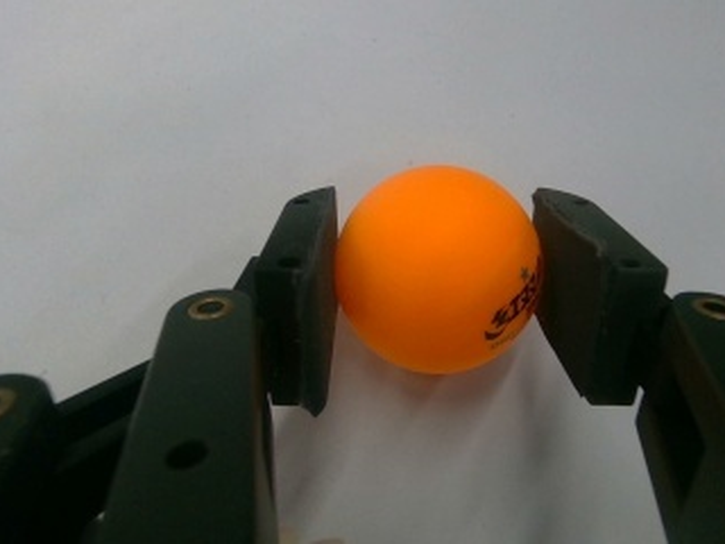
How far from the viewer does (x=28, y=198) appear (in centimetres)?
12.5

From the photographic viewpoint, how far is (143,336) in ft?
0.365

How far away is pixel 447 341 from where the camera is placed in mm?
77

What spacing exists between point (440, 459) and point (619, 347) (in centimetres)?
4.7

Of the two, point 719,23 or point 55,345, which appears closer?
point 55,345

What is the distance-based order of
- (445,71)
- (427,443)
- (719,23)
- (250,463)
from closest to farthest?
1. (250,463)
2. (427,443)
3. (445,71)
4. (719,23)

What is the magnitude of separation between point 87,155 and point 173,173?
0.022 metres

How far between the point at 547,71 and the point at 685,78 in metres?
0.052

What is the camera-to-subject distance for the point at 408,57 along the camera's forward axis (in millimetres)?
157

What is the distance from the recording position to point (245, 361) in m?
0.064

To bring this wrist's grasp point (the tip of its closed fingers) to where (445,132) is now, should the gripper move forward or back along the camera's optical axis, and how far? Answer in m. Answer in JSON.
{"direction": "forward", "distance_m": 0.037}

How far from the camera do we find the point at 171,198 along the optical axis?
127 mm

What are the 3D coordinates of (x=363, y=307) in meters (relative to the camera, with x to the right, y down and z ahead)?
(0.000, 0.006, 0.083)

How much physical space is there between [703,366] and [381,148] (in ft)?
0.333

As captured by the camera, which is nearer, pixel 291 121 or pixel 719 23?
pixel 291 121

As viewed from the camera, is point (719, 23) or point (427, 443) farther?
point (719, 23)

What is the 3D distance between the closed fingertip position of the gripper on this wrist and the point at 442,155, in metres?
0.045

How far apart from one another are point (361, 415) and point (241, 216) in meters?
0.058

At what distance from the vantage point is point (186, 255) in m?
0.121

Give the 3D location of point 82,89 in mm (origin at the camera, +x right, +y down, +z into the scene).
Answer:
(-76, -50, 141)

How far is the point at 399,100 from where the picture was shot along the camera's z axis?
0.486ft

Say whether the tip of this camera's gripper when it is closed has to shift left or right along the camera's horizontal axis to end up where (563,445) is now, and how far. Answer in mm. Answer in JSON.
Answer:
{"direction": "right", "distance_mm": 31}

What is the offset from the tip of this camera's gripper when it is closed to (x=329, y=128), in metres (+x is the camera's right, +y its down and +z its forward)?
(-0.023, -0.036, 0.034)

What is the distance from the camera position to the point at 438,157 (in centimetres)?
14.0

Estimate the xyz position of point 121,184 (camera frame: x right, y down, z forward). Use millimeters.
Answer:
(-60, -22, 128)

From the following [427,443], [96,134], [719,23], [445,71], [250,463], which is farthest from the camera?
[719,23]

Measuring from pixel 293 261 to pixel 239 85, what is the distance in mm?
89
